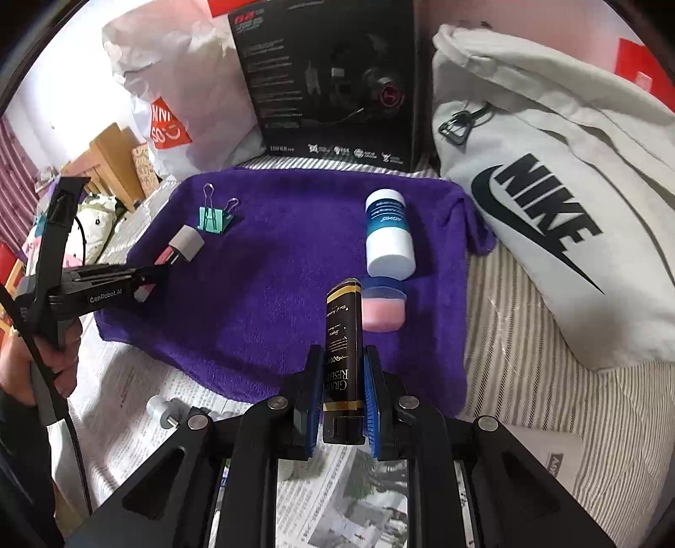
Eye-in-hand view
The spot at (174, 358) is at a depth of 15.4 centimetres.
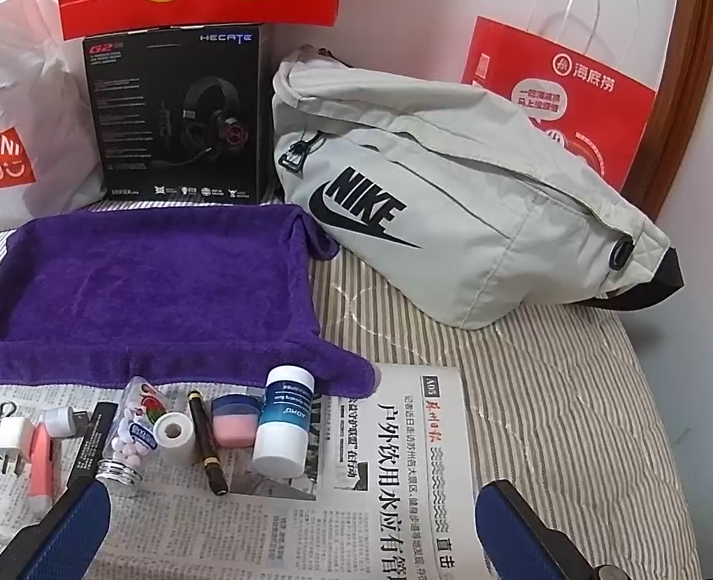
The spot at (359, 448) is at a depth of 30.1 centimetres.
